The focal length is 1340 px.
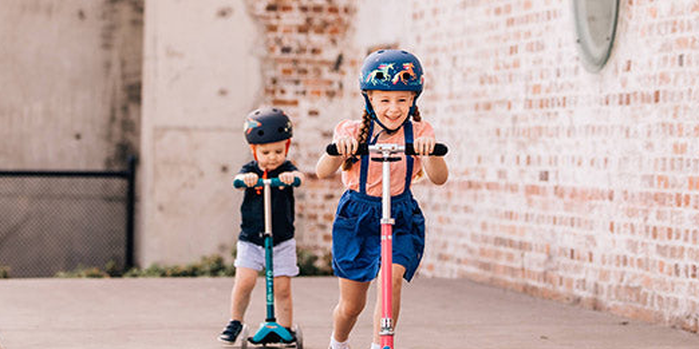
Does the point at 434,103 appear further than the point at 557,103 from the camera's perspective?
Yes

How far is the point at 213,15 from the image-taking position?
518 inches

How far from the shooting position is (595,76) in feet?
30.1

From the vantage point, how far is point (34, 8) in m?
13.8

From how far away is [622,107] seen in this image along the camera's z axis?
882 centimetres

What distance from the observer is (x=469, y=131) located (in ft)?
36.4

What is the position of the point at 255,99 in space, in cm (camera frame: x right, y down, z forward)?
(-93, -74, 1321)

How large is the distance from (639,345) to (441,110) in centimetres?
445

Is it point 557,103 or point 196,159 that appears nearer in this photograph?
point 557,103

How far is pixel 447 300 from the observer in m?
9.75

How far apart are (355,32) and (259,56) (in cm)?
98

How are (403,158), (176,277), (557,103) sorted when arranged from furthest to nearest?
(176,277)
(557,103)
(403,158)

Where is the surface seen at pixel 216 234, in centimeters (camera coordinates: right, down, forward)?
(-132, 60, 1324)

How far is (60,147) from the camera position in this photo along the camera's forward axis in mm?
13874

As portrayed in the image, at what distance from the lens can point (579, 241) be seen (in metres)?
9.38

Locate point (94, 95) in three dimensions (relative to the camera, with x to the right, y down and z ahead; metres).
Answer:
(-2.65, -0.82, 13.93)

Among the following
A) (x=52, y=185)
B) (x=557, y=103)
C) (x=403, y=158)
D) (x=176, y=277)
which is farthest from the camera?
(x=52, y=185)

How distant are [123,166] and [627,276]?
22.1 feet

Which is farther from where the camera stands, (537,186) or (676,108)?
(537,186)

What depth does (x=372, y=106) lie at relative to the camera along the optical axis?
19.5 feet

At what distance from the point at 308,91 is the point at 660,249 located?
5.57 m

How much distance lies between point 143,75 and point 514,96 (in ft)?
14.5

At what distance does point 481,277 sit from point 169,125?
3901 mm
